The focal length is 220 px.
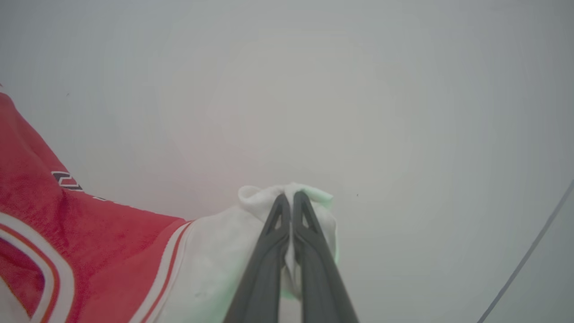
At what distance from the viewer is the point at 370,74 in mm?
319

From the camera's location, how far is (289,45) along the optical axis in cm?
32.9

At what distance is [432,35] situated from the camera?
0.299 metres

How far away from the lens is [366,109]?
326 millimetres

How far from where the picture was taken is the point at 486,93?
30.0cm

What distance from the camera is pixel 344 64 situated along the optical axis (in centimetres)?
32.1

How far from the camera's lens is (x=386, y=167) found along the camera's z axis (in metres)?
0.342

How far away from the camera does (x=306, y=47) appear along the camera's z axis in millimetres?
326
